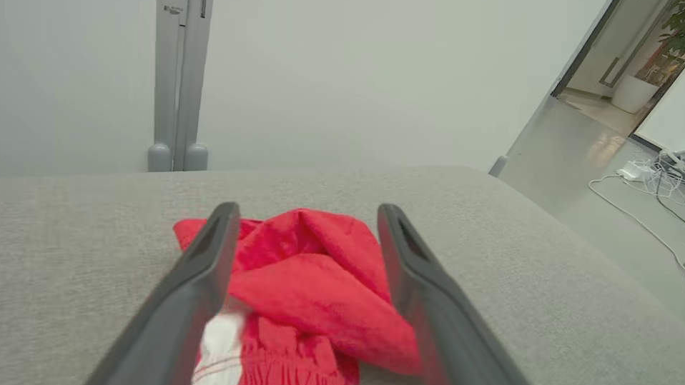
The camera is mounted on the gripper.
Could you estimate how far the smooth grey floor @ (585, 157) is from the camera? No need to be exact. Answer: 2272mm
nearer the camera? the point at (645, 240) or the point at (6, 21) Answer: The point at (6, 21)
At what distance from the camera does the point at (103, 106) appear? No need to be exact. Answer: 516mm
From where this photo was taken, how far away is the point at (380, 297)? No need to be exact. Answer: 213mm
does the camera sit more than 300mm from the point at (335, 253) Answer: No
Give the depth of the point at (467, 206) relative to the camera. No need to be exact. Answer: 514mm
